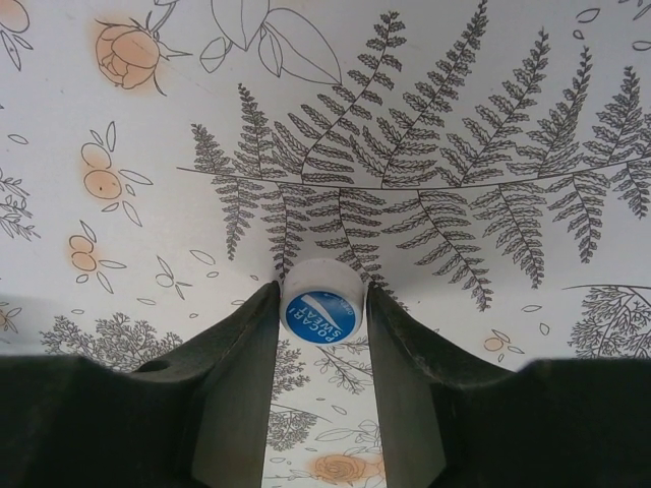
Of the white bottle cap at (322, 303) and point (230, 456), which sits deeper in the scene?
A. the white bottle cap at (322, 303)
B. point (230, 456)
A
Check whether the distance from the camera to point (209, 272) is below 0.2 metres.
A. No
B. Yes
B
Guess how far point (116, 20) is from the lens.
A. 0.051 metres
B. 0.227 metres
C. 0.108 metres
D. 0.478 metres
C
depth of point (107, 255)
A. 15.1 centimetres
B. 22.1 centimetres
A
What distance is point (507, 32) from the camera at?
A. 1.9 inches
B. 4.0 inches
B
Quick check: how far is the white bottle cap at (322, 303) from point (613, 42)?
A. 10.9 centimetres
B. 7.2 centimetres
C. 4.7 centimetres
A
